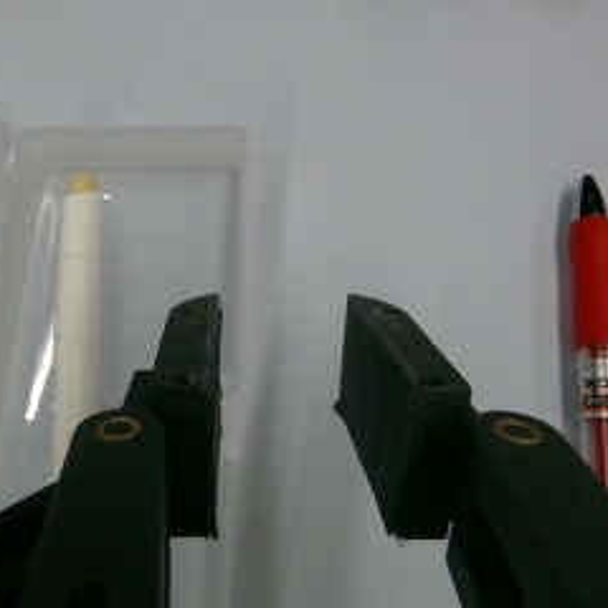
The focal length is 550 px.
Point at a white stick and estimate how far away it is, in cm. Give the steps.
Location: (77, 358)
Edges: (57, 326), (100, 327)
Size in the image = √((100 - 57)² + (327 - 326)²) = 43 px
Actual size ≈ 1.2 cm
Distance = focal length · actual size / size in the image = 550 · 1.2 / 43 = 15.3 cm
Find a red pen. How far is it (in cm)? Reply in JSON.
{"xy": [604, 388], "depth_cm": 13.9}
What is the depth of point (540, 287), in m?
0.159
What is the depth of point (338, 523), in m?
0.142
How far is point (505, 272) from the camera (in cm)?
16.2
